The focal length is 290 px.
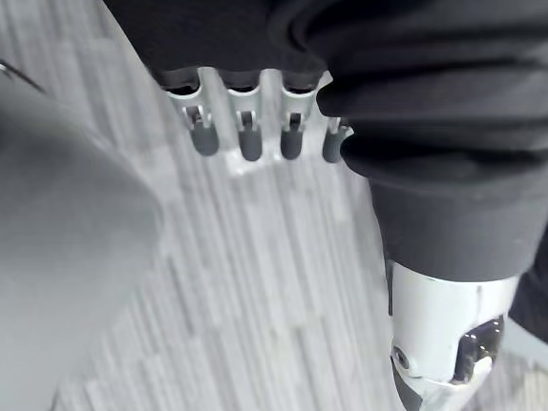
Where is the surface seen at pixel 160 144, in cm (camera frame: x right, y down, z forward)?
(-21.9, -11.7, 55.7)

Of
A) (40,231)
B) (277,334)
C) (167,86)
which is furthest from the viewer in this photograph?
(277,334)

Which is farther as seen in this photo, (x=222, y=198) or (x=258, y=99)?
(x=222, y=198)

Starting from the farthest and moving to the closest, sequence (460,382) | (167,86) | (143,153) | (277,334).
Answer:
(277,334)
(143,153)
(460,382)
(167,86)

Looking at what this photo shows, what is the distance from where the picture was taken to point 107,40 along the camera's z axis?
0.51 metres

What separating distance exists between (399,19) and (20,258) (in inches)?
7.82

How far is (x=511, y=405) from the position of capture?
1.03m

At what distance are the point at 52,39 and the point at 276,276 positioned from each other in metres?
0.62

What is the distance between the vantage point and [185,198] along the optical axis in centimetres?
58.9

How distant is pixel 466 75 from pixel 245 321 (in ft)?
2.29

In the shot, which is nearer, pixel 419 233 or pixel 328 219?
pixel 419 233

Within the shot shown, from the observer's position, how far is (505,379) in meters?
1.00

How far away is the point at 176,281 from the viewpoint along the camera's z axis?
0.60m

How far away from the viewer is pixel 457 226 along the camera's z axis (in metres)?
0.07

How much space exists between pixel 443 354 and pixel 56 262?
21.9 centimetres

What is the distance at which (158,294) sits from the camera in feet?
1.94

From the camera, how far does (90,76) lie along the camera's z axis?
1.648 feet

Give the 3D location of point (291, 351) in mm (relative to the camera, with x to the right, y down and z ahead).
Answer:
(46, 375, 718)

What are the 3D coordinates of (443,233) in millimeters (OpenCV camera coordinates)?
(47, 8, 78)

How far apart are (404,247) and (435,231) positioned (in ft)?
0.09

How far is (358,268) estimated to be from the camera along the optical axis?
0.76m

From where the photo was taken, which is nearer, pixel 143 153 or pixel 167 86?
pixel 167 86

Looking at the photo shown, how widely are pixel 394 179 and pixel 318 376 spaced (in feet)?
2.74
